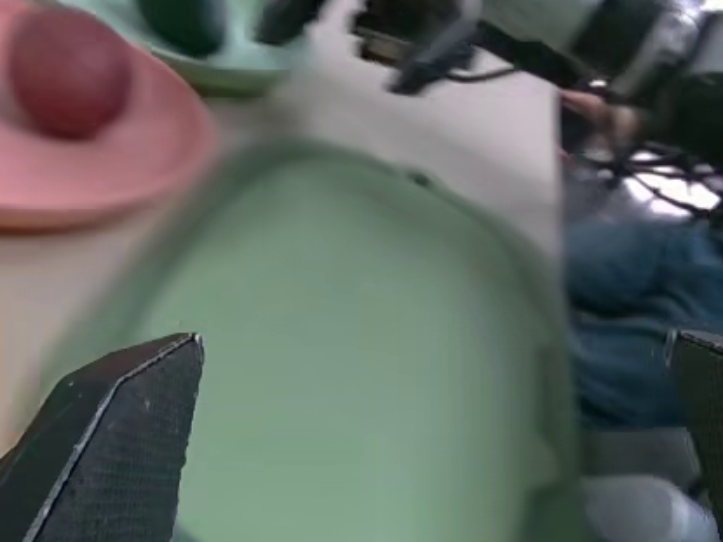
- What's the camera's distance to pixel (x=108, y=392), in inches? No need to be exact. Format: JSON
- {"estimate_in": 3}
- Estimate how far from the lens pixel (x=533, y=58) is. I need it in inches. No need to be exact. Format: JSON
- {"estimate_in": 18}
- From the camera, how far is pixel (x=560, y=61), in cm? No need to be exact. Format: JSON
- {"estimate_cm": 44}
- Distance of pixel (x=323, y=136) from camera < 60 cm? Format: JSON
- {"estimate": true}
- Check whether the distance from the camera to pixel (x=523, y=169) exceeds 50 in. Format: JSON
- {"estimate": false}
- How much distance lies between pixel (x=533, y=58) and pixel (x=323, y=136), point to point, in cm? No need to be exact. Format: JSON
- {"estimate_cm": 15}
